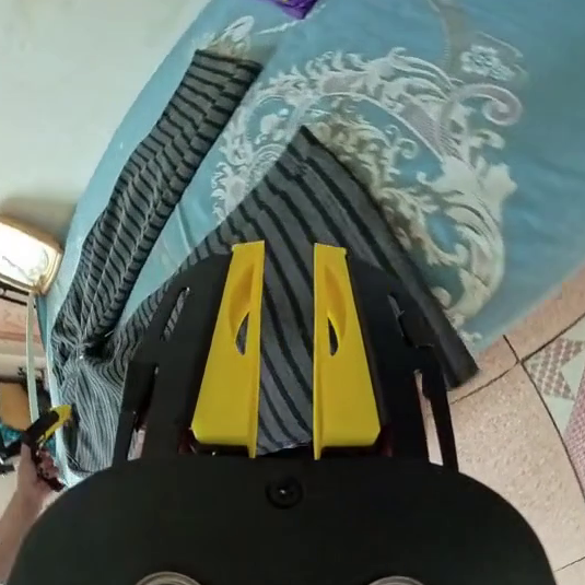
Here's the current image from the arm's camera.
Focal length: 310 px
estimated depth of the surface at column 305, row 7 (millimeters): 380
estimated depth of the surface at column 386, row 237 (millimeters): 276
the surface at column 44, row 96 z distance from camera (millimeters): 674
